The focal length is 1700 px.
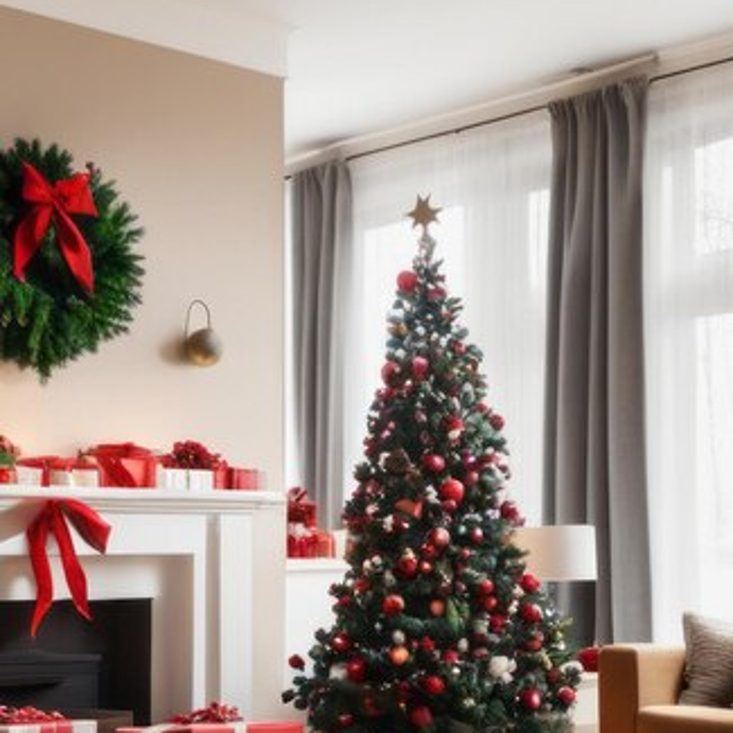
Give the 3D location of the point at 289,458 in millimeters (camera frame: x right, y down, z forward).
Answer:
(-407, 493, 9051)

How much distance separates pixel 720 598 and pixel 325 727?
6.63 ft

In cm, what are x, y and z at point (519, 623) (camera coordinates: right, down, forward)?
(55, 93, 607)

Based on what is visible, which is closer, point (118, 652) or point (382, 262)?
point (118, 652)

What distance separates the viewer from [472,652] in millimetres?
5897

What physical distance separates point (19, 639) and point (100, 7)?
2.42 metres

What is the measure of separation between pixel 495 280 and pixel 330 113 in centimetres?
120

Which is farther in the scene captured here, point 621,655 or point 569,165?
point 569,165

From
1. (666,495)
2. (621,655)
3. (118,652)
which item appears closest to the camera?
(621,655)

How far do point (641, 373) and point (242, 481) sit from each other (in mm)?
2042

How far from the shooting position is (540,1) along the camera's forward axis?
689 centimetres

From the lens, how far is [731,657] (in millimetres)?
5156

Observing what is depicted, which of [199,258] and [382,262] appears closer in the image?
[199,258]

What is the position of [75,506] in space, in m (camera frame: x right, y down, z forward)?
(-0.97, 0.47, 5.70)

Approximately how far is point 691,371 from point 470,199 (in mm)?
1613

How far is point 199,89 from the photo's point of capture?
6902 mm

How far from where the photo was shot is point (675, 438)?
7.30 m

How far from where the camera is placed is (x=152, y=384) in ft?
21.7

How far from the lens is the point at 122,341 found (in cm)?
654

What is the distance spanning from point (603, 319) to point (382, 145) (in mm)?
1882

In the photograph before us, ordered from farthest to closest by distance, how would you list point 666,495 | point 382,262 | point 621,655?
point 382,262, point 666,495, point 621,655

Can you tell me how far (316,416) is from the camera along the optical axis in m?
8.89

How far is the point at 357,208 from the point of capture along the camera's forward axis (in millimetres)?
8976
